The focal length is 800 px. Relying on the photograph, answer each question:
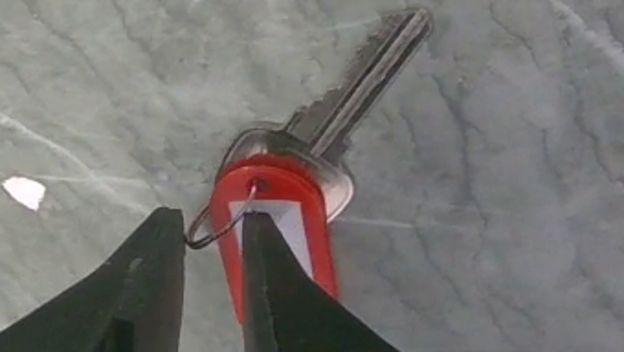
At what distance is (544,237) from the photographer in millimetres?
152

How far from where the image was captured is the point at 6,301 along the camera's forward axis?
0.612 ft

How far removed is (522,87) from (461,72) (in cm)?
1.0

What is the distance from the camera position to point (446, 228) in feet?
0.505

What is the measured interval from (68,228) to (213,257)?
0.107 feet

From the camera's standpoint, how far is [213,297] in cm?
17.5

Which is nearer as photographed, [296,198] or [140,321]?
[140,321]

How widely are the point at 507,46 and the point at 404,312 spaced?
0.062m

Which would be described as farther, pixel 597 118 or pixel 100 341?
pixel 597 118

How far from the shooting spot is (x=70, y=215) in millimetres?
168

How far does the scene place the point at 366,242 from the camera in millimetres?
159

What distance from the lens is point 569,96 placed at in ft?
0.443

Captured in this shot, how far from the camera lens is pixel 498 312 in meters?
0.164

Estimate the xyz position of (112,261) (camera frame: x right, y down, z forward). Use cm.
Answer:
(-2.8, 1.2, 11.2)

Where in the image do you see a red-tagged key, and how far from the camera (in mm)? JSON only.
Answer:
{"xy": [294, 182], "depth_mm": 144}

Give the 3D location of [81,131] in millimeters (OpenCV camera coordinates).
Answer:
(-46, -9, 154)

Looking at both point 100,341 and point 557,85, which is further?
point 557,85
